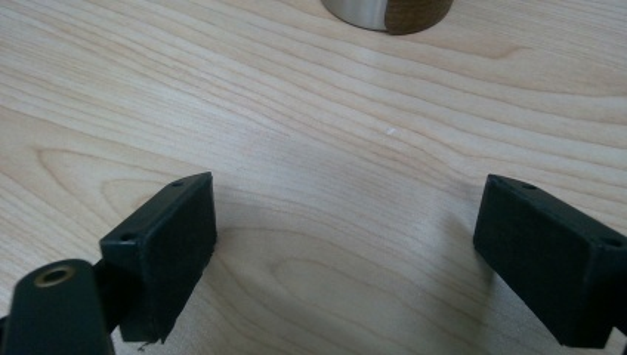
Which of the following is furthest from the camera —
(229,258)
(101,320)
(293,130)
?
(293,130)

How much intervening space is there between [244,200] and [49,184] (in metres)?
0.069

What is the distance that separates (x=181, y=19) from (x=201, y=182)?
0.107 meters

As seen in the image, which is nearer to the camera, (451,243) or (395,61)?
(451,243)

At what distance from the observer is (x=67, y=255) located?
99 mm

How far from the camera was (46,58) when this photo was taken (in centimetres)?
13.9

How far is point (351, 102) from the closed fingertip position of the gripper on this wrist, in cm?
3.8

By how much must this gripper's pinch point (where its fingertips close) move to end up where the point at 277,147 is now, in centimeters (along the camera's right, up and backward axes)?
(-2.2, 1.7, -0.4)

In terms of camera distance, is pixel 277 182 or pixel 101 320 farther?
pixel 277 182

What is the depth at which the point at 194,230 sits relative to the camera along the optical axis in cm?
7.6

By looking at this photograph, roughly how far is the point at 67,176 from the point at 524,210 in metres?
0.139

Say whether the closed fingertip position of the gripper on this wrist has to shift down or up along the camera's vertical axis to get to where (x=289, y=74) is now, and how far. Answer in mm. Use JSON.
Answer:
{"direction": "up", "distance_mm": 49}

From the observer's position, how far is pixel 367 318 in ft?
0.294

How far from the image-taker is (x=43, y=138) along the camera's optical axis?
0.119 m

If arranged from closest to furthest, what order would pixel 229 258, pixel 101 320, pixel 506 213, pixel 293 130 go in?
pixel 101 320 < pixel 506 213 < pixel 229 258 < pixel 293 130

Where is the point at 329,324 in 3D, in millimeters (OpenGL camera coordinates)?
(4, -41, -89)

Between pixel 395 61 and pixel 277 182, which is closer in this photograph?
pixel 277 182

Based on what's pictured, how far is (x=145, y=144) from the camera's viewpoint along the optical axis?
0.117m

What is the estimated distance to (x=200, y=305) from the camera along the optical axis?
0.092 metres

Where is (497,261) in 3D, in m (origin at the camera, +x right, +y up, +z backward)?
(0.046, -0.021, -0.080)

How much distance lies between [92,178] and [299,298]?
83mm

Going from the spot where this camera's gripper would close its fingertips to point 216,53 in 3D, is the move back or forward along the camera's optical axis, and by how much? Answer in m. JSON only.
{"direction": "forward", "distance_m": 0.026}

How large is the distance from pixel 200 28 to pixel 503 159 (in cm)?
13.8

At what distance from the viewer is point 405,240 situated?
3.93 inches

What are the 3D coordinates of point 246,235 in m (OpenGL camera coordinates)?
(-0.021, -0.018, -0.101)

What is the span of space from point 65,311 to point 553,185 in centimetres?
13.4

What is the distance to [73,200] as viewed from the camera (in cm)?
10.7
